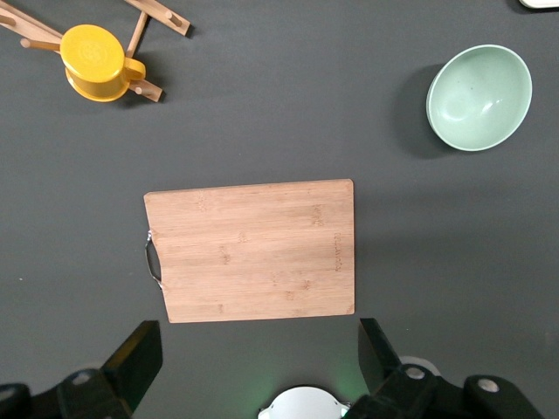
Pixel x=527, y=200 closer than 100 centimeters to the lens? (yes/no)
Yes.

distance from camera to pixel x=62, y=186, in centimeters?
Pixel x=62, y=186 sits about 54.4 centimeters away.

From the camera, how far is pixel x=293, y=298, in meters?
The camera is 0.583 meters from pixel x=293, y=298.

